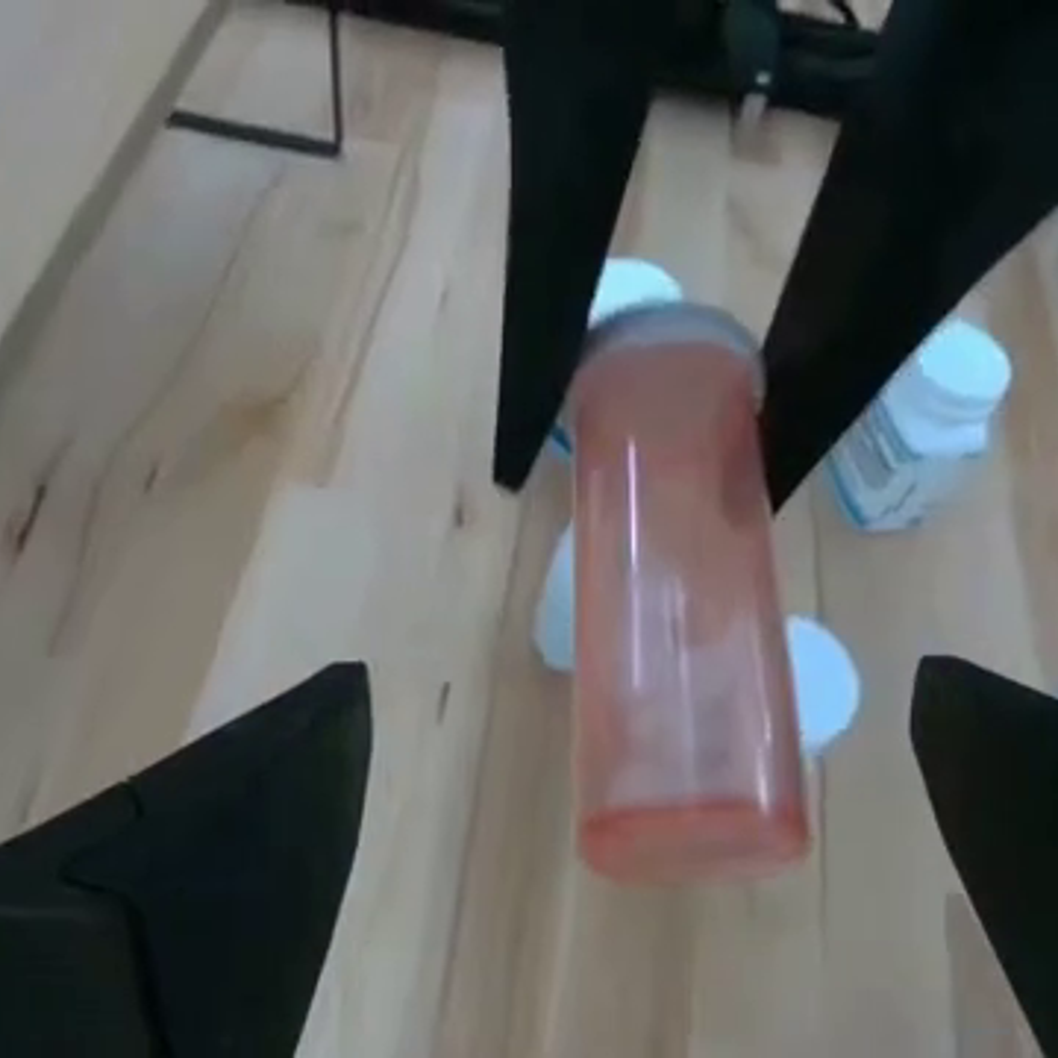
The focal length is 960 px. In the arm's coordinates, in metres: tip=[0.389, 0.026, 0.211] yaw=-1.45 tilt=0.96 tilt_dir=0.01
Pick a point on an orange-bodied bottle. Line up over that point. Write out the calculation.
Orange-bodied bottle: at (686, 736)
Going straight down, the gripper lands at: (643, 705)
Error right in the picture ~ 0.001 m
Error up in the picture ~ -0.009 m
Picture right, in the arm's axes = (cos(yaw), sin(yaw)) = (cos(-1.45), sin(-1.45)) = (0.121, -0.993)
Picture up, in the arm's axes = (-sin(yaw), cos(yaw)) = (0.993, 0.121)
Move = error right * picture right + error up * picture up = 0.001 * (0.121, -0.993) + (-0.009) * (0.993, 0.121) = (-0.009, -0.002) m
New position = tip + move = (0.389, 0.026) + (-0.009, -0.002) = (0.380, 0.024) m
Distance to move = sqrt((-0.009)**2 + (-0.002)**2) = 0.009 m
Lined up to begin with (within 0.02 m)? 0.009 < 0.02, so yes
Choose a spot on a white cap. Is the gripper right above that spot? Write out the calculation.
White cap: at (818, 656)
Going straight down, the gripper lands at: (643, 705)
Error right in the picture ~ 0.086 m
Error up in the picture ~ 0.081 m
Picture right, in the arm's axes = (cos(yaw), sin(yaw)) = (cos(-1.45), sin(-1.45)) = (0.121, -0.993)
Picture up, in the arm's axes = (-sin(yaw), cos(yaw)) = (0.993, 0.121)
Move = error right * picture right + error up * picture up = 0.086 * (0.121, -0.993) + 0.081 * (0.993, 0.121) = (0.091, -0.076) m
New position = tip + move = (0.389, 0.026) + (0.091, -0.076) = (0.480, -0.050) m
Distance to move = sqrt(0.091**2 + (-0.076)**2) = 0.119 m
Lined up (within 0.02 m)? 0.119 >= 0.02, so no
